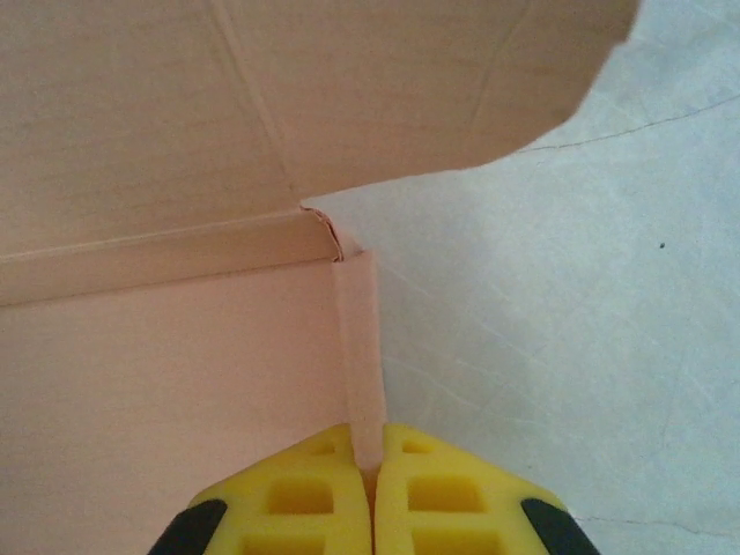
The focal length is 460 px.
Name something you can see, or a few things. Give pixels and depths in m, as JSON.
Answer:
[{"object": "salmon-orange thin-card paper box", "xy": [150, 382], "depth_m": 0.117}, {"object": "bare desk", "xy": [555, 347], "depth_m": 0.108}]

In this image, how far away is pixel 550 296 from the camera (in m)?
0.107

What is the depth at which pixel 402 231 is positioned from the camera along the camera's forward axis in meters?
0.110

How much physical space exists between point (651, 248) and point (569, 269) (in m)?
0.019

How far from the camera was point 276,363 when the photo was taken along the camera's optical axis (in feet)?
0.372

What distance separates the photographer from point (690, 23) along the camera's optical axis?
99 mm

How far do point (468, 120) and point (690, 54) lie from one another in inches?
2.00

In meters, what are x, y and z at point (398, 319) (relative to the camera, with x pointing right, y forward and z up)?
(0.008, 0.112, -0.010)

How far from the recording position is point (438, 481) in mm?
71

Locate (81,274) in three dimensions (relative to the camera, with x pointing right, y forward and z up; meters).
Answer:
(-0.072, 0.115, 0.001)

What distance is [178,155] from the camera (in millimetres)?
109

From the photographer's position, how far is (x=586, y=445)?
10.9 cm

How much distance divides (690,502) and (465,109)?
10.7 centimetres

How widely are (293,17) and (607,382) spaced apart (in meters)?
0.112

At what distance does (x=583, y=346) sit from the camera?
0.108 meters
